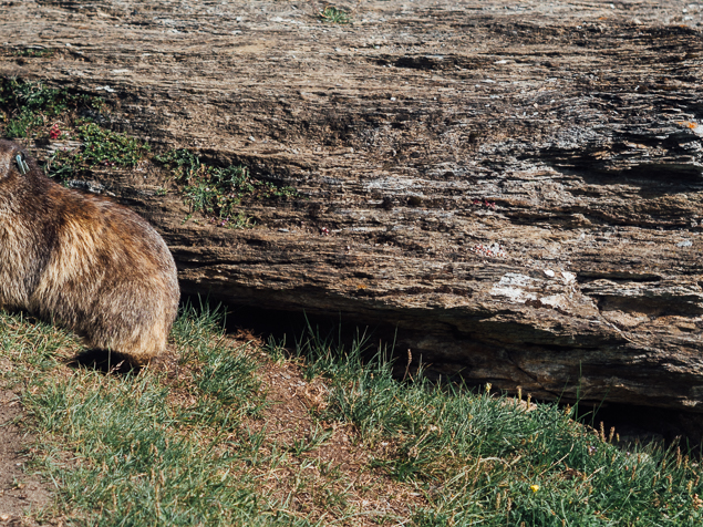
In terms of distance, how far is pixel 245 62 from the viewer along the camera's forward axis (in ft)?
20.8

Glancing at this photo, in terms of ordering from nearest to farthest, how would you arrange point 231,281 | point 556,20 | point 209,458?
1. point 209,458
2. point 231,281
3. point 556,20

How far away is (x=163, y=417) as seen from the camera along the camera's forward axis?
15.8ft

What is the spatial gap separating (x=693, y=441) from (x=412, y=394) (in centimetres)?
220

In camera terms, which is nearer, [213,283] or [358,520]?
[358,520]

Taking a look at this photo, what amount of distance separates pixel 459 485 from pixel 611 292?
1.63 meters

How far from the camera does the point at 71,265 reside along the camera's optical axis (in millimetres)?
5224

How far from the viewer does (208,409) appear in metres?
5.01

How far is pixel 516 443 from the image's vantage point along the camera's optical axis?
5.47 metres

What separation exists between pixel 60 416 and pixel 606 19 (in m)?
5.14

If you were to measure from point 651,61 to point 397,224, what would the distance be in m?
2.27

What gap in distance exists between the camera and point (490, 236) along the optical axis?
567 centimetres

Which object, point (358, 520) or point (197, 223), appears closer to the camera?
point (358, 520)

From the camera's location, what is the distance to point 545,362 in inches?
232

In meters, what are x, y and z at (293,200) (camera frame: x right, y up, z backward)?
(-0.40, 0.43, -5.74)

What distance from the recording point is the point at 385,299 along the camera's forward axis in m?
5.54

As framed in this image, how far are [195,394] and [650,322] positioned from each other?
3.00m

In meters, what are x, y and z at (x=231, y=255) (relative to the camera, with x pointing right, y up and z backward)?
(-0.82, 0.06, -5.66)

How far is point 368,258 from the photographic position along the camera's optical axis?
18.3 feet

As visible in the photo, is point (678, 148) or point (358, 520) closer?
point (358, 520)

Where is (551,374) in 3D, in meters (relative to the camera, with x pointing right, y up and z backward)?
(1.37, -0.77, -5.93)

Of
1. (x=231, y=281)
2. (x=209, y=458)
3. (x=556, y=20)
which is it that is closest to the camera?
(x=209, y=458)

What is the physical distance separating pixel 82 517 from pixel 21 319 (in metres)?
1.76
